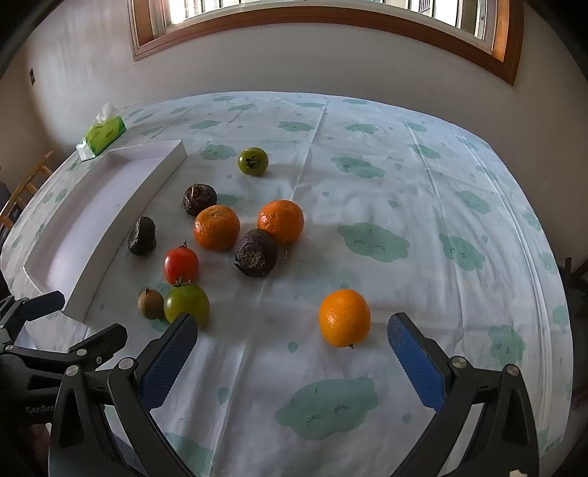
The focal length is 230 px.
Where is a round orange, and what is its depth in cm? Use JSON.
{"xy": [217, 226], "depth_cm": 18.3}
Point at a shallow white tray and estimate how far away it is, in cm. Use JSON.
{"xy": [131, 179], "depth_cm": 28.2}
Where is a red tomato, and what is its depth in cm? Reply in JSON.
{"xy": [180, 265], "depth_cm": 16.6}
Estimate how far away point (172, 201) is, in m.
0.248
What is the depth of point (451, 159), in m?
0.313
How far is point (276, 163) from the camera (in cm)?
28.4
